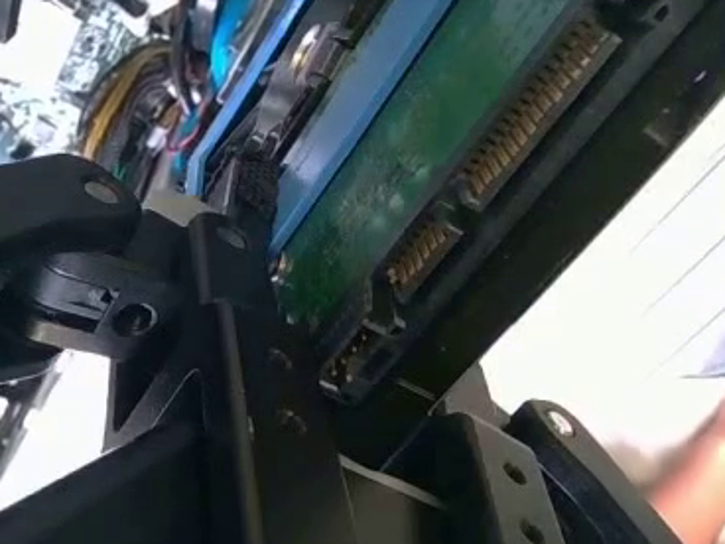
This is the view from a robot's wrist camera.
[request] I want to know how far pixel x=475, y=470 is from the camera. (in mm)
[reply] 94 mm
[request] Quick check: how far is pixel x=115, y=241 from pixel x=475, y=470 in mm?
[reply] 54 mm
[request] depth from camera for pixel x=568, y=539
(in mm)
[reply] 110 mm
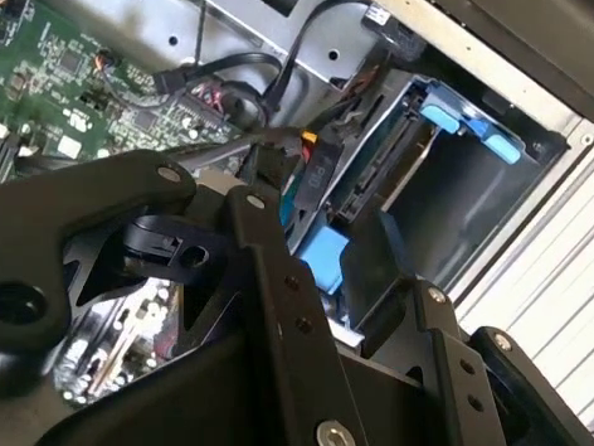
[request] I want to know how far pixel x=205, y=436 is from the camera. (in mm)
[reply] 64 mm
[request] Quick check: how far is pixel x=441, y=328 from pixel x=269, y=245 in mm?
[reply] 42 mm
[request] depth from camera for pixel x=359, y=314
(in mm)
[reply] 132 mm
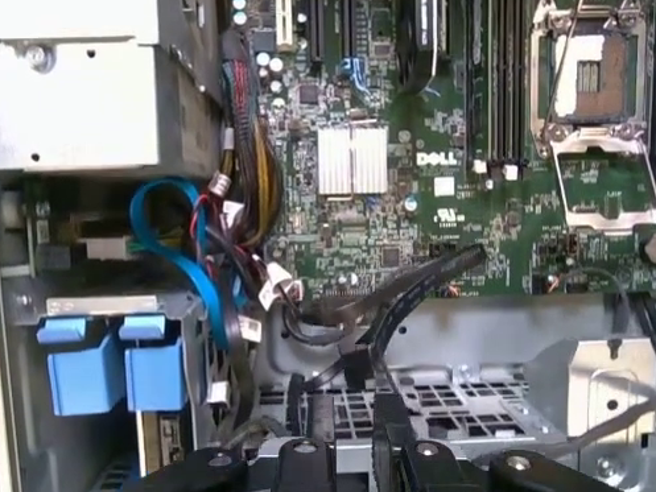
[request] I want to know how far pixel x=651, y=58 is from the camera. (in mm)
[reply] 343 mm
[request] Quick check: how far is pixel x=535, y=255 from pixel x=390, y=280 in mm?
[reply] 100 mm
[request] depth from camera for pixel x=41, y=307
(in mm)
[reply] 212 mm
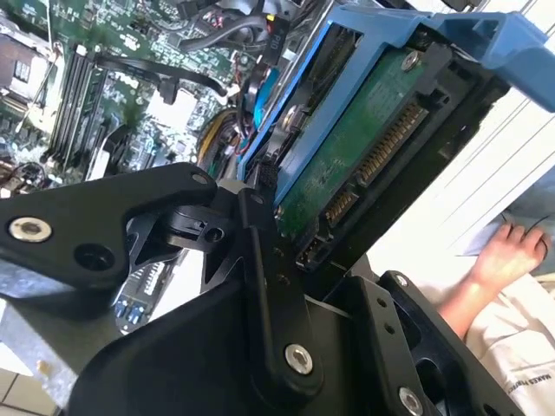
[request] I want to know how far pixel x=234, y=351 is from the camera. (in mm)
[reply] 67 mm
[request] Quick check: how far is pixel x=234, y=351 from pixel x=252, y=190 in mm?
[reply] 61 mm
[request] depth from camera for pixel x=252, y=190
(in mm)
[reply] 117 mm
